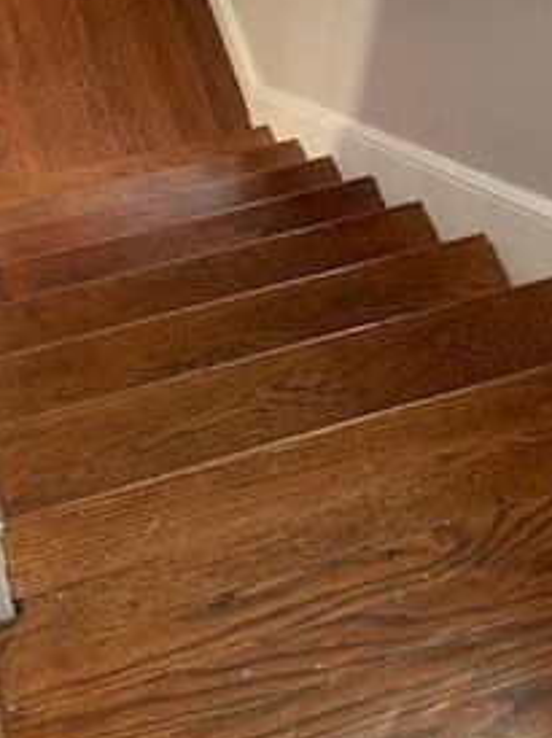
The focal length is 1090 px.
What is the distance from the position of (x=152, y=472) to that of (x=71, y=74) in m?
2.32

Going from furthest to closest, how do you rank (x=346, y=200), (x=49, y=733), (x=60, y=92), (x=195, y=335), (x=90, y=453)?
(x=60, y=92), (x=346, y=200), (x=195, y=335), (x=90, y=453), (x=49, y=733)

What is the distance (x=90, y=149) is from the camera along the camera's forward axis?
331cm

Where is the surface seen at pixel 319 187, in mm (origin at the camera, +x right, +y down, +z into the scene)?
(101, -424, 2508)

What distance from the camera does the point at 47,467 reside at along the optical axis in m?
1.45

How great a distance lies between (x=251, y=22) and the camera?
10.5ft

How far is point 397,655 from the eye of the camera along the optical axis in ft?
3.84

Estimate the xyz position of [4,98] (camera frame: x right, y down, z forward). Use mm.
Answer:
(-870, -860, 3394)

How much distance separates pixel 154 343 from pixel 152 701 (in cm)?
72

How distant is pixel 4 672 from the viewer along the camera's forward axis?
3.71 ft

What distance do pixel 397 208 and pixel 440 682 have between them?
1.15 m

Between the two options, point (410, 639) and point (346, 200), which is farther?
point (346, 200)

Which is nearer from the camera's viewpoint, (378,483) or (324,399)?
(378,483)

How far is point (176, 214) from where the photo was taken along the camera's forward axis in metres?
2.48

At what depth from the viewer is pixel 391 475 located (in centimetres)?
128

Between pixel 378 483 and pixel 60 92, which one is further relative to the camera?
pixel 60 92

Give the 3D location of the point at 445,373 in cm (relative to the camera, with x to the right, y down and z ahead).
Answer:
(24, 0, 157)

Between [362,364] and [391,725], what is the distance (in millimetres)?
558

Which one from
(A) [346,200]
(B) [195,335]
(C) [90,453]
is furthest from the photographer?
(A) [346,200]

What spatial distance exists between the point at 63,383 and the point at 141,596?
0.58 m

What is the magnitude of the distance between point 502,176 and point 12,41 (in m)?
2.26

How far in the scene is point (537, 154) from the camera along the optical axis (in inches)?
65.0

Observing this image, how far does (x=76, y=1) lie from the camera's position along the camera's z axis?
3.61 meters
